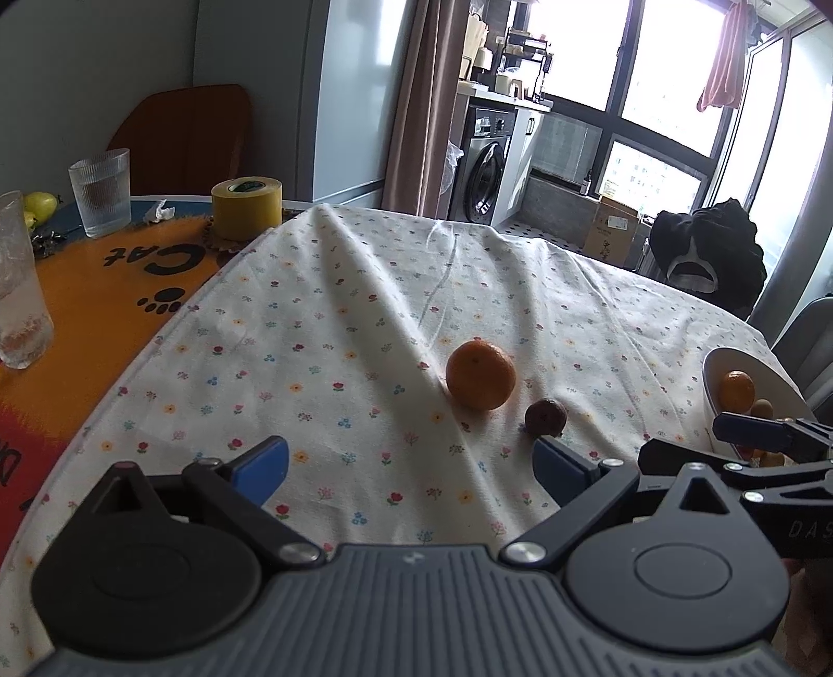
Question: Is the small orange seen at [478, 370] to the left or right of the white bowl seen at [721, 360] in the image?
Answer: left

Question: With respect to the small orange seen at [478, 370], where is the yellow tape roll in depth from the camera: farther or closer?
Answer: farther

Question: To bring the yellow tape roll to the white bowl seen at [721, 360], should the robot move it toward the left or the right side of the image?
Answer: right

